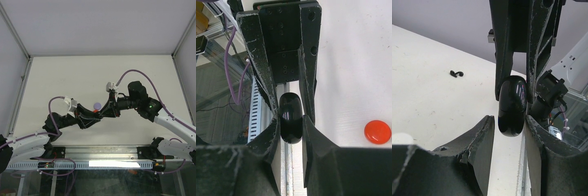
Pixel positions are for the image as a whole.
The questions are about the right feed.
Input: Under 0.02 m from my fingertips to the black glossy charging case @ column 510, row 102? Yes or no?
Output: no
